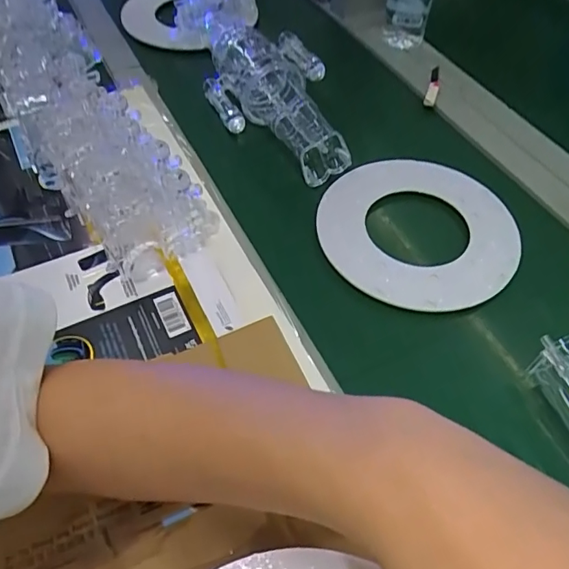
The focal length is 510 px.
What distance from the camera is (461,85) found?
651 mm

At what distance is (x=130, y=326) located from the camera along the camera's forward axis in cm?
42.6

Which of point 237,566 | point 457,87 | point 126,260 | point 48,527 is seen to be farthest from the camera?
point 457,87

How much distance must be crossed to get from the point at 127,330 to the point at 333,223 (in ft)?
0.706

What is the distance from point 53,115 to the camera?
463 mm

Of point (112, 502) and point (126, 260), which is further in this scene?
point (126, 260)

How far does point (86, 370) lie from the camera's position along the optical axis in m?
0.290

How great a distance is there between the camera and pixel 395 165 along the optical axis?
0.552 meters

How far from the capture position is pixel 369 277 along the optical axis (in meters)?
0.465

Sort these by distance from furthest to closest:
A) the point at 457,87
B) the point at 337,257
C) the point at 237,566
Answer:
the point at 457,87, the point at 337,257, the point at 237,566

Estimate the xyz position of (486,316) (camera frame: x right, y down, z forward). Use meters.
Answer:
(0.177, 0.028, 0.446)

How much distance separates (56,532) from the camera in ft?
1.086

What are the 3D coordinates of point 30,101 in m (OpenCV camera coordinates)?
(-0.225, -0.162, 0.450)

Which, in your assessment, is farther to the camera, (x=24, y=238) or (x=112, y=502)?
(x=24, y=238)

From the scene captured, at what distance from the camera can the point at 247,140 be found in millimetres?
606

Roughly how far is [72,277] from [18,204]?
0.430ft

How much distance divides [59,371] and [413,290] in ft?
0.978

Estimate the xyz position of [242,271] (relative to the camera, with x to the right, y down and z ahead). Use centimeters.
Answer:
(-3.8, -1.2, 46.3)

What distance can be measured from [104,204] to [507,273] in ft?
1.167

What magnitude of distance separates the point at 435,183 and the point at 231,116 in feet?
0.771

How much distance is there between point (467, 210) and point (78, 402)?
1.302ft

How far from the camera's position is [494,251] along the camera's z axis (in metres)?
0.476

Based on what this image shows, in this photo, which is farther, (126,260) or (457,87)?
(457,87)
